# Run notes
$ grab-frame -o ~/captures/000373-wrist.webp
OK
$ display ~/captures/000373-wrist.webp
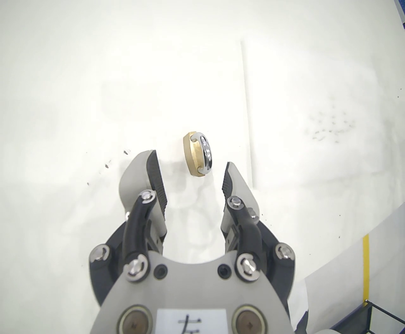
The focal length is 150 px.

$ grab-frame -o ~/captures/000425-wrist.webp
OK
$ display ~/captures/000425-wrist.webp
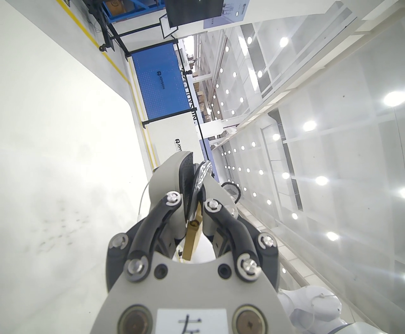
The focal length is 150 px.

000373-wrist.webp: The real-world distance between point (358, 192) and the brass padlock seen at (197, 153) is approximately 31.6cm.
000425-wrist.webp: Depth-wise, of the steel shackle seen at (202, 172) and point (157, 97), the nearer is the steel shackle seen at (202, 172).
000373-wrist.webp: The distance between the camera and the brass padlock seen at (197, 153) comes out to 14.3cm.
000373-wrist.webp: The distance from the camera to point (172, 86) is 16.8cm.
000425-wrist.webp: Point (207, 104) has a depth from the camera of 695.1cm.
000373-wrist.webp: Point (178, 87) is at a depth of 16.9cm.
